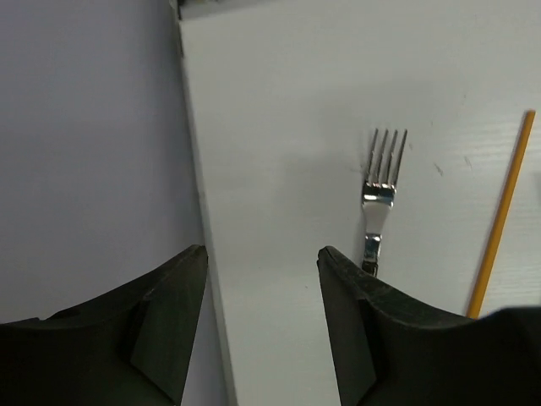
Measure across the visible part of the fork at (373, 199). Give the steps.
Physical size: about 2.3 cm
Opposite edges: (362, 197), (392, 203)
Apparent size = sqrt((392 - 362)^2 + (203 - 197)^2) = 31 px
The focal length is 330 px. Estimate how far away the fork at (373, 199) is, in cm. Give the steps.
Distance = focal length * physical size / apparent size = 330 * 2.3 / 31 = 24.5 cm
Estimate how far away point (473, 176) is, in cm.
22.8
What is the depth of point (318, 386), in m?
0.285
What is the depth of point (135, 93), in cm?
24.6
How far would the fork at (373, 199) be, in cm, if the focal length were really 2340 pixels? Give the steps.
Distance = focal length * physical size / apparent size = 2340 * 2.3 / 31 = 173.6 cm
